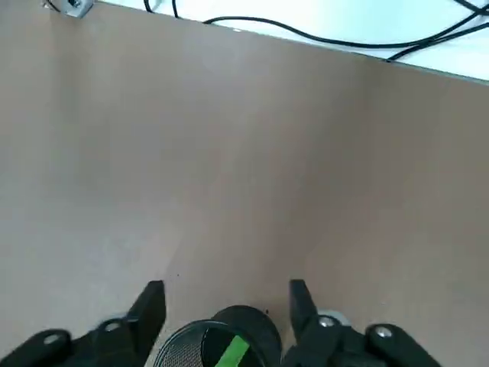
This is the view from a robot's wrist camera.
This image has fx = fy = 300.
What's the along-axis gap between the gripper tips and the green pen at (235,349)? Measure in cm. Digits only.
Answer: 9.5
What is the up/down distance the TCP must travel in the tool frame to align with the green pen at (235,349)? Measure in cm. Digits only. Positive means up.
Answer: -10.4
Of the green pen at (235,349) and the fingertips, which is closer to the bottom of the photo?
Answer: the green pen at (235,349)
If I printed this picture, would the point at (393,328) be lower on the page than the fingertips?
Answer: yes
